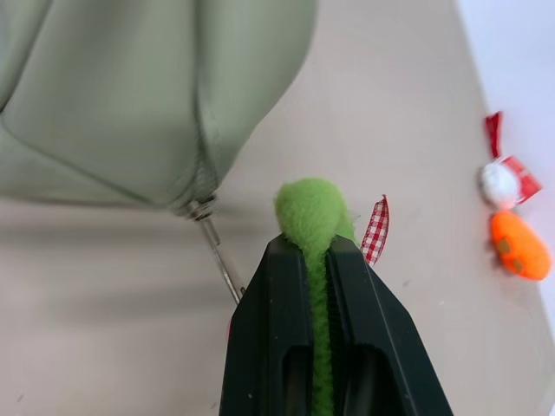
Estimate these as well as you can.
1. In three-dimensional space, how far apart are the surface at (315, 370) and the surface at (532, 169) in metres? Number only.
0.589
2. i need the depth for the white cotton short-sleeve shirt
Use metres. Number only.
white cotton short-sleeve shirt not visible
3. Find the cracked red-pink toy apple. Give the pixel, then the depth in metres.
no cracked red-pink toy apple visible
